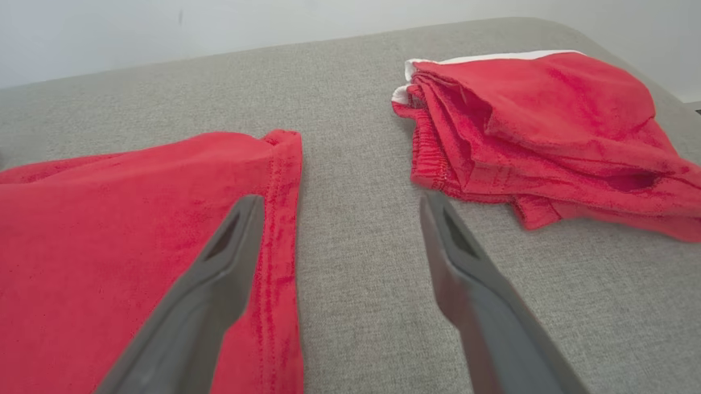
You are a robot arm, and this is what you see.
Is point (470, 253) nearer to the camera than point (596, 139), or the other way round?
point (470, 253)
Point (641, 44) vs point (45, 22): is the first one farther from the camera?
yep
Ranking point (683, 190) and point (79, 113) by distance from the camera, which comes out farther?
point (79, 113)
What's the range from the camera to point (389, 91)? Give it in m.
0.320 m
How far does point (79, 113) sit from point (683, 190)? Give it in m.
0.421 m
